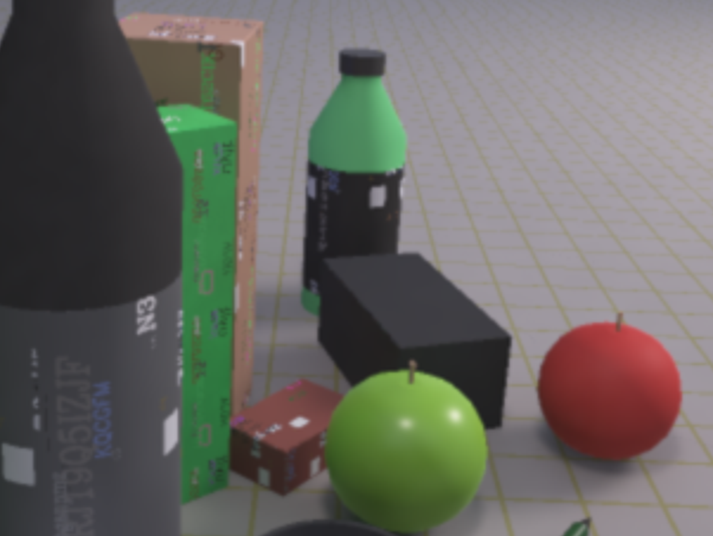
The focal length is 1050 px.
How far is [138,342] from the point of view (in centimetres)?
34.5

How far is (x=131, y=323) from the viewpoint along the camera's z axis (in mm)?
340

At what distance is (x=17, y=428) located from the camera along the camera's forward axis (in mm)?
344

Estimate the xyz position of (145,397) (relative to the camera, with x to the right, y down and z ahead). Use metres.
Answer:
(-0.071, 0.043, 0.355)

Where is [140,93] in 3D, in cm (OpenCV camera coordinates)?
(-7.0, -5.6, 33.5)

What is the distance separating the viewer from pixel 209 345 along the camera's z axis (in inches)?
18.60

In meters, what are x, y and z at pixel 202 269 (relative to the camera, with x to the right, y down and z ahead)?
(-0.067, 0.000, 0.456)

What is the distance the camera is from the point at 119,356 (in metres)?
0.34

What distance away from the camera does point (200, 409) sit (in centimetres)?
48.1

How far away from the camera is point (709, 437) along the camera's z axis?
0.58m

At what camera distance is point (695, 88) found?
154.6 cm

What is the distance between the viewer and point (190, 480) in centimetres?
49.1
